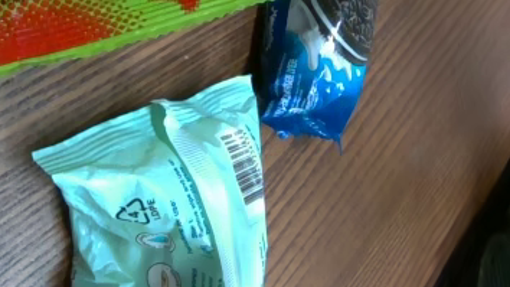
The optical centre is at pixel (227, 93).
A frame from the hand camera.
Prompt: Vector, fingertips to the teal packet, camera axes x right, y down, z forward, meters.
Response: (-0.018, -0.011, 0.035)

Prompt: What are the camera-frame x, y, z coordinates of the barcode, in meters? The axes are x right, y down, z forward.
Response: (0.005, 0.017, 0.159)

